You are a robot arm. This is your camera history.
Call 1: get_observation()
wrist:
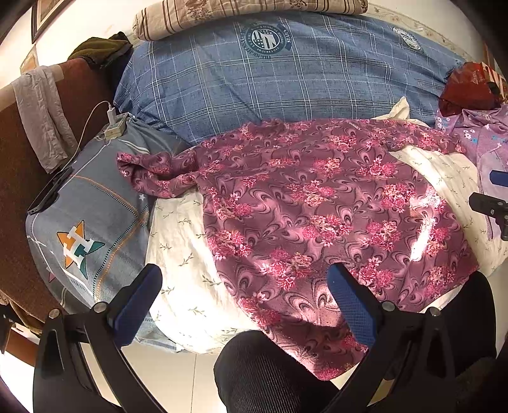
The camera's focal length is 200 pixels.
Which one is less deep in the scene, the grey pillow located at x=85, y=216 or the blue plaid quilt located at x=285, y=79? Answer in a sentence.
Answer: Out of the grey pillow located at x=85, y=216 and the blue plaid quilt located at x=285, y=79, closest to the camera is the grey pillow.
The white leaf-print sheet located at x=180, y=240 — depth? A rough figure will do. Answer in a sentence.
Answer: The distance from the camera to the white leaf-print sheet located at x=180, y=240 is 29 cm.
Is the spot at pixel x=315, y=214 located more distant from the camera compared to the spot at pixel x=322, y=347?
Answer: Yes
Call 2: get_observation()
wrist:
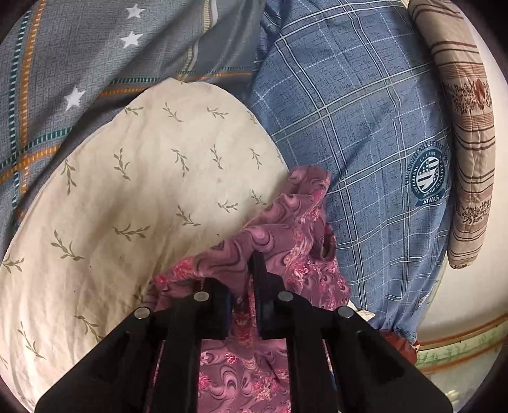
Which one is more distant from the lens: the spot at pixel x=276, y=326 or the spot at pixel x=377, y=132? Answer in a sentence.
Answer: Comparing the spot at pixel x=276, y=326 with the spot at pixel x=377, y=132, the object at greater depth is the spot at pixel x=377, y=132.
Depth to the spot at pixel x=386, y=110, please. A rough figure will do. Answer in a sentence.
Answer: Along the camera's viewing axis, the spot at pixel x=386, y=110 is 23 cm out.
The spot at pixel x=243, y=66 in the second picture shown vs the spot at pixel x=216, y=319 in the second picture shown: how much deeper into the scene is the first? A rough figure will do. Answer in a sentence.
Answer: The distance from the camera to the spot at pixel x=243, y=66 in the second picture shown exceeds that to the spot at pixel x=216, y=319 in the second picture shown by 16 cm.
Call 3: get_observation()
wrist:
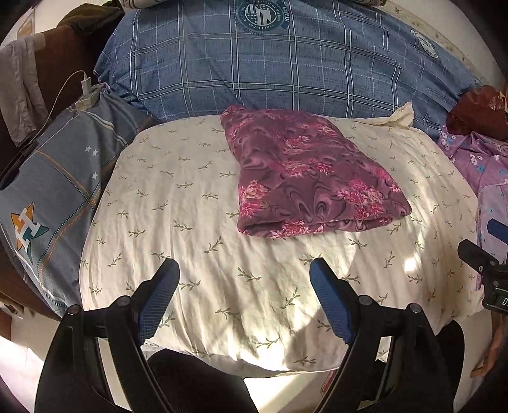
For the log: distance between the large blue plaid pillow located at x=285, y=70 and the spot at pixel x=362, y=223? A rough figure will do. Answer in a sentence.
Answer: A straight line from the large blue plaid pillow located at x=285, y=70 to the spot at pixel x=362, y=223 would be 41 cm long.
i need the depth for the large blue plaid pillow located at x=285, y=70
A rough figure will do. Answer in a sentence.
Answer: The camera sees the large blue plaid pillow located at x=285, y=70 at a depth of 39 cm.
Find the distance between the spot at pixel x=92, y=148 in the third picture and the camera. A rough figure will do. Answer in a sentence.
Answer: From where the picture was taken, the spot at pixel x=92, y=148 in the third picture is about 33 cm away.
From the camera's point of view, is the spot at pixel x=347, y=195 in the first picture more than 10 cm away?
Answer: Yes
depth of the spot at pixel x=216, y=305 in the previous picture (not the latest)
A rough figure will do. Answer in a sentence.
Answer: The camera's distance to the spot at pixel x=216, y=305 in the previous picture (not the latest) comes out to 8 cm.
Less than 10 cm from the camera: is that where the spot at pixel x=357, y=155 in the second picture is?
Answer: No
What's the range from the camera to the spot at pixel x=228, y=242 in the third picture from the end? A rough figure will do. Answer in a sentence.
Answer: Judging by eye, the spot at pixel x=228, y=242 in the third picture from the end is 26 cm from the camera.
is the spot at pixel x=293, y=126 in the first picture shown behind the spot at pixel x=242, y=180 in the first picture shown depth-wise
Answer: Yes
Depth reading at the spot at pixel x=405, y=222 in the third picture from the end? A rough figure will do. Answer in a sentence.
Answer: From where the picture was taken, the spot at pixel x=405, y=222 in the third picture from the end is about 21 cm away.
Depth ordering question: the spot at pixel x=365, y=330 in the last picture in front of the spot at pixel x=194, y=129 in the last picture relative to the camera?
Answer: Yes
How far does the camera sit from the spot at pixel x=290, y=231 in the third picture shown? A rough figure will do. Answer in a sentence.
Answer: Seen from the camera, the spot at pixel x=290, y=231 in the third picture shown lies at a depth of 20 cm.
